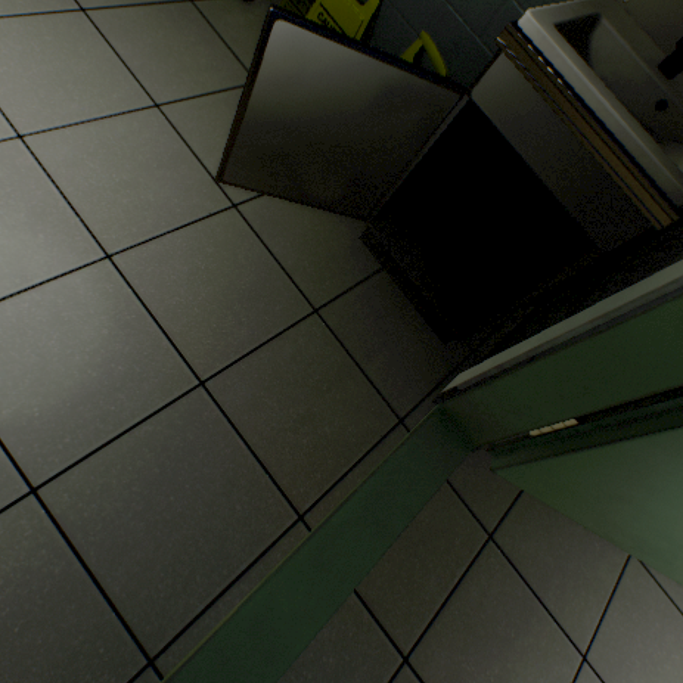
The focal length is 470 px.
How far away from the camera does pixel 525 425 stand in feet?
5.03

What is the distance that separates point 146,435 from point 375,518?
2.40 feet

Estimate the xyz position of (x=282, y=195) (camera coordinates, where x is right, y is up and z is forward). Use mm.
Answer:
(-219, 534, 1705)

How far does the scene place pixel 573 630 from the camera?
5.51ft

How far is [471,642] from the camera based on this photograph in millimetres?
1500

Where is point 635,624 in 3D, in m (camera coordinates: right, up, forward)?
(1.08, -1.05, 1.81)

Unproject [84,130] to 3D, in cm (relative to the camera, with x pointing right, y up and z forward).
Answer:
(-89, 73, 159)

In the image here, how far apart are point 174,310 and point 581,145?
1.24 metres

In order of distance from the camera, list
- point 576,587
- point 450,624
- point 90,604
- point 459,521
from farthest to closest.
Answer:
1. point 576,587
2. point 459,521
3. point 450,624
4. point 90,604

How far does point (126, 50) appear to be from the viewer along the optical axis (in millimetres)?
1808

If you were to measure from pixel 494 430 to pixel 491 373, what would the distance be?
0.20 metres

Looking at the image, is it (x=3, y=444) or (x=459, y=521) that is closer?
(x=3, y=444)

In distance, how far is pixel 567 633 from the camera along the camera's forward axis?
166 cm

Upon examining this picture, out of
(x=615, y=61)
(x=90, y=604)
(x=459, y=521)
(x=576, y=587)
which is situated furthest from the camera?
(x=576, y=587)

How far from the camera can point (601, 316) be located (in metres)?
1.25

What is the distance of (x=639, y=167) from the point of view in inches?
43.7

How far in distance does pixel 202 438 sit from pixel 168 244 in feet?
2.19

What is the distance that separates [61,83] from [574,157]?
5.59 ft

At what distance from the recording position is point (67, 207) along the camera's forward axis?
1463 mm

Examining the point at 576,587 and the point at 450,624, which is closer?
the point at 450,624

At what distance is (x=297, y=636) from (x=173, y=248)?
48.2 inches

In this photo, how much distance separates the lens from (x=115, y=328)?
1388 mm
